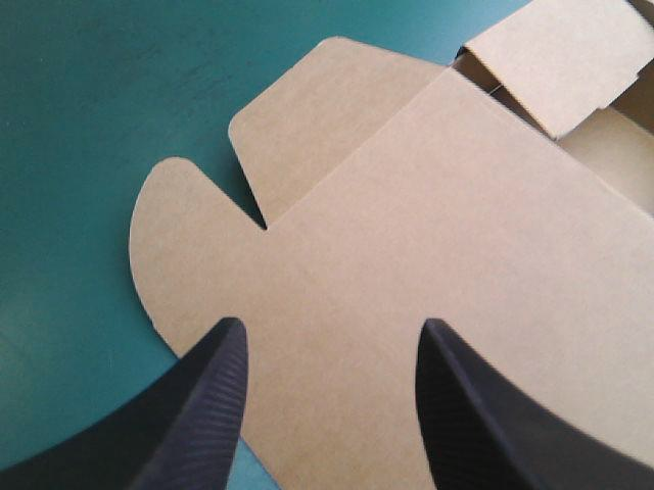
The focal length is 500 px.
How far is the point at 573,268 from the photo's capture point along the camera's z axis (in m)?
0.322

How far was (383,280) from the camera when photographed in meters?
0.344

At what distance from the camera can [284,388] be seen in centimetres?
32.8

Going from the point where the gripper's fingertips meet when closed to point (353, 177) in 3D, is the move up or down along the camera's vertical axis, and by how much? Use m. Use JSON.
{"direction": "up", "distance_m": 0.065}

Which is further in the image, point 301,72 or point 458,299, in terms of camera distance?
point 301,72

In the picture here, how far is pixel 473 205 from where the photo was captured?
13.61 inches

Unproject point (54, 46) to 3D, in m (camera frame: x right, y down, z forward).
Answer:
(-0.249, -0.161, 0.468)

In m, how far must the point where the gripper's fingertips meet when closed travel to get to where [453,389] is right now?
0.037

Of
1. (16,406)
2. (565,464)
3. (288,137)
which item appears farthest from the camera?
(288,137)

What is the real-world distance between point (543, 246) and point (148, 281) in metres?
0.270

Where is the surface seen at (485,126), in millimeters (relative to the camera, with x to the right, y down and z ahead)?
(113, -68, 359)

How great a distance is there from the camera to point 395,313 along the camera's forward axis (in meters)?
0.338

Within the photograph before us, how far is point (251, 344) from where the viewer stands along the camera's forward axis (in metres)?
0.339

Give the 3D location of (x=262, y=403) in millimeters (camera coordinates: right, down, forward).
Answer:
(-41, 116, 323)

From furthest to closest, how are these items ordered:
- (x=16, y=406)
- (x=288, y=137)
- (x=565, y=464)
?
(x=288, y=137) > (x=16, y=406) > (x=565, y=464)

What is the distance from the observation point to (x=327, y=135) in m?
0.386

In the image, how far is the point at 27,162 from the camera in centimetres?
40.7

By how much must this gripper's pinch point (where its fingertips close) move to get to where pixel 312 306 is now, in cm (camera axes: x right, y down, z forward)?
(-1.1, 2.7, 22.6)

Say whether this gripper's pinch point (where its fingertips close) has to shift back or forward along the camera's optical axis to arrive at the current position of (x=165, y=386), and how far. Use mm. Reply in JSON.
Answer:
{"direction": "back", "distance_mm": 35}

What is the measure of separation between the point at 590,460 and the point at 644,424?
0.281m

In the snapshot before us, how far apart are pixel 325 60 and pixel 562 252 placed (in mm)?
236

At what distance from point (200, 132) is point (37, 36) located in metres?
0.187

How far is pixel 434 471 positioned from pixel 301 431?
0.228 m

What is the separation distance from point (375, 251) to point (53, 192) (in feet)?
0.834

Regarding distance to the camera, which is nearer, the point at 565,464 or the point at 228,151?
the point at 565,464

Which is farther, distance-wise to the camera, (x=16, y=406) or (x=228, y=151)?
(x=228, y=151)

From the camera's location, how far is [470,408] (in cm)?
8.4
